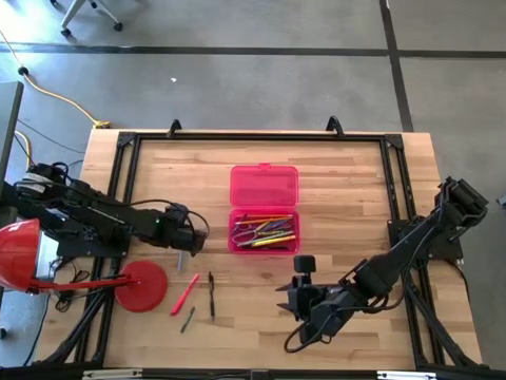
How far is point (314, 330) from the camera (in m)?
0.720
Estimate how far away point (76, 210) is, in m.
0.801
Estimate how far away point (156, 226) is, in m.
0.806
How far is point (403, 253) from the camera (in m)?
0.634
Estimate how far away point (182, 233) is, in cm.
84.1
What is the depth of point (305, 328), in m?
0.710
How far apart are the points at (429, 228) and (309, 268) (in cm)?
26.1
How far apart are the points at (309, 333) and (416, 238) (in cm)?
29.4
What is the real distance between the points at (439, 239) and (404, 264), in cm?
7.8
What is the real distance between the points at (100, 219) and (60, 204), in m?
0.206
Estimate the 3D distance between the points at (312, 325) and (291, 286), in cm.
9.3
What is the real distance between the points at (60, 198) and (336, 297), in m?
0.579
